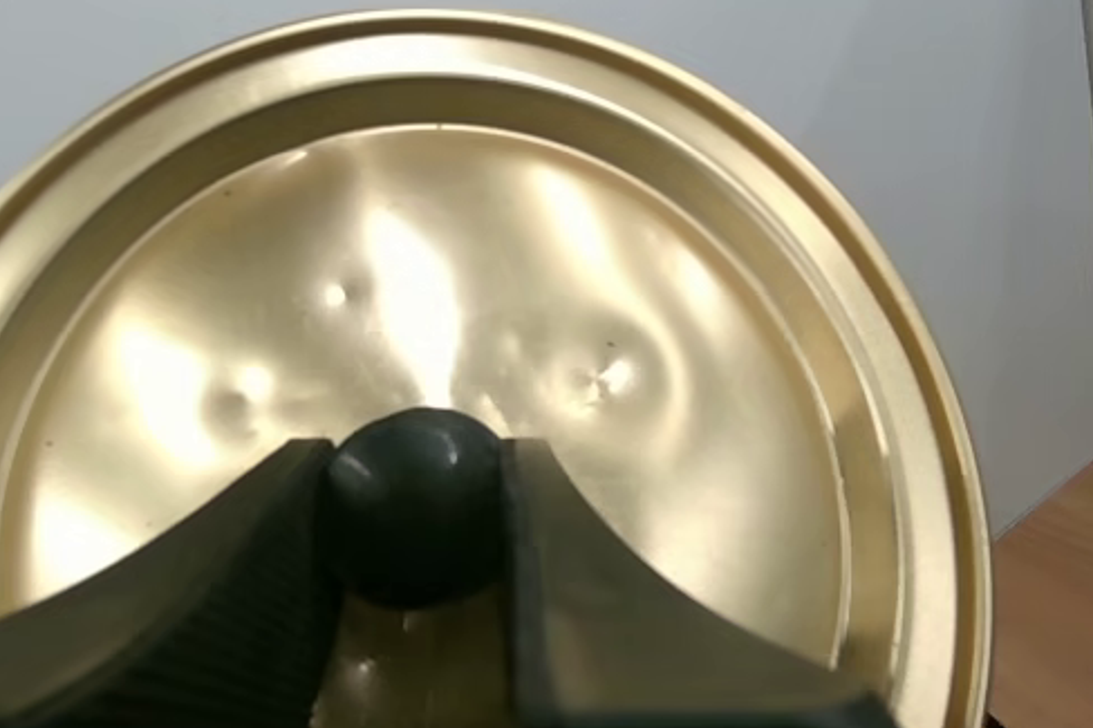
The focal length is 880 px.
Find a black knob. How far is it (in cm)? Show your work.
Location: (410, 500)
Edge pixels: (405, 411), (414, 608)
Size in pixels = √((414 − 405)² + (608 − 411)²) = 197 px
Real size ≈ 2.6 cm
Distance from the camera = focal length × real size / size in pixels = 880 × 2.6 / 197 = 11.6 cm
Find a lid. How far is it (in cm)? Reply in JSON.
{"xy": [346, 220], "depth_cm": 15.1}
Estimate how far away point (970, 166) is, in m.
0.62
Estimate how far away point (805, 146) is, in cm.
54.9
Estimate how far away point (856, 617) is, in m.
0.13
